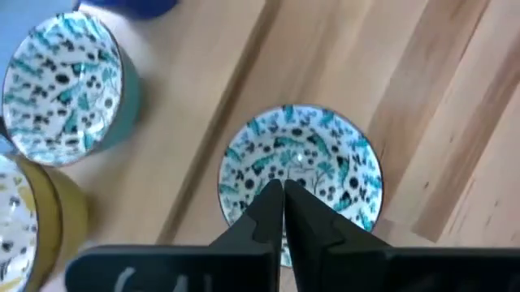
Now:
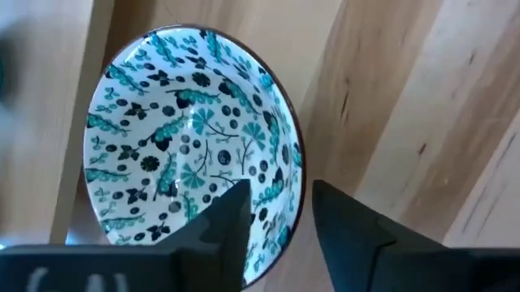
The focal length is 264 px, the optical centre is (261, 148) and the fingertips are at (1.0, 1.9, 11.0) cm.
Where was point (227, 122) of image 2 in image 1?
[306, 160]
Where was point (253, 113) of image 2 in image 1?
[327, 156]
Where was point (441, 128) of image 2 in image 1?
[436, 174]
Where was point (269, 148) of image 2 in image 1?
[337, 178]
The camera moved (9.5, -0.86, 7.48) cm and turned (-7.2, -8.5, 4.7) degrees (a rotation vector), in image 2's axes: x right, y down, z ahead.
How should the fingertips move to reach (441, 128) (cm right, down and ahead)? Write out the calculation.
Match in image 1: (436, 174)
Lens distortion: small
Without the rotation = (436, 174) rotated by (7.2, 8.5, -4.7) degrees = (499, 124)
Disparity in x = 499 - 441 = 58 px
Pixels from centre = 499 - 261 = 238 px
Depth = (focal length * move right - pixels from centre * move ahead) / disparity = (264 * 9.5 - 238 * 7.48) / 58 = (2508 - 1780.24) / 58 = 727.76 / 58 = 12.5 cm
Right of the camera = (x - centre x) * depth / focal length = (441 - 261) * 12.5 / 264 = 8.5 cm
Down from the camera = (y - centre y) * depth / focal length = (128 - 148) * 12.5 / 264 = -0.9 cm
From the fingertips = (right, down, depth) - fingertips = (8.5, -0.9, 12.5) - (1.0, 1.9, 11.0) = (7.5, -2.8, 1.5) cm
Between the fingers? no
